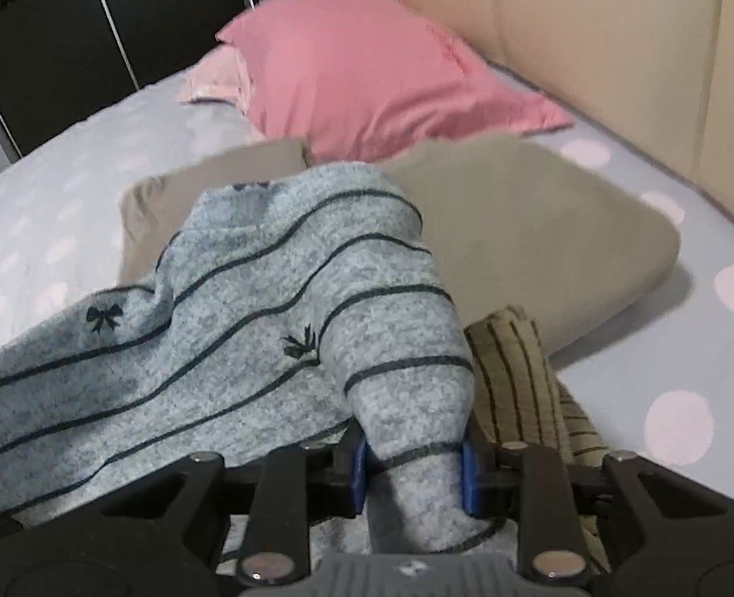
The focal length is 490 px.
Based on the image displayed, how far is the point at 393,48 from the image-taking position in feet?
2.380

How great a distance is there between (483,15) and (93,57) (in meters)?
1.956

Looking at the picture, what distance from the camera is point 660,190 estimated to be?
1.849 ft

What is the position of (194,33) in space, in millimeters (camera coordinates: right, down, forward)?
(-828, -1226, 1999)

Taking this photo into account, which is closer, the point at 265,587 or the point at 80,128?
the point at 265,587

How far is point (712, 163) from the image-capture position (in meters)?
0.490

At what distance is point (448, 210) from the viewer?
1.617ft

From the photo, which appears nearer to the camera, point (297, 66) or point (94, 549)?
point (94, 549)

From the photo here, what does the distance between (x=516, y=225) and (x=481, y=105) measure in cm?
31.7

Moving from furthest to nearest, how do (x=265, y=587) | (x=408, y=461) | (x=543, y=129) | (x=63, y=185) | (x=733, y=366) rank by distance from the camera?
(x=63, y=185), (x=543, y=129), (x=733, y=366), (x=408, y=461), (x=265, y=587)

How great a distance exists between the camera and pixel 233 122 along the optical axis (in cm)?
93.9

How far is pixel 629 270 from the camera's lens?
407 millimetres

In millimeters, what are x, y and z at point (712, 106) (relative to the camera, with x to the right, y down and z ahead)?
(397, -230, 452)

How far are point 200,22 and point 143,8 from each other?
293 mm

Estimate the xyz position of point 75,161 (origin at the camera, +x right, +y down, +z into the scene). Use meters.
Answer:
(-0.761, -0.355, 1.105)

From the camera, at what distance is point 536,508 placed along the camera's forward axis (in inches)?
2.77

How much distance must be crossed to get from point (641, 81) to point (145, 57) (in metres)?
2.186

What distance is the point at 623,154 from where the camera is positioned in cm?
62.7

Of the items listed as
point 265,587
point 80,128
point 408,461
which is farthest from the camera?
point 80,128

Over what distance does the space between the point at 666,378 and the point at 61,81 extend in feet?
8.392

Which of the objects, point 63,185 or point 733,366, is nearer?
point 733,366

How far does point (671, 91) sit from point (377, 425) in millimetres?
615

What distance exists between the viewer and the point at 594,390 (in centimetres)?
40.8
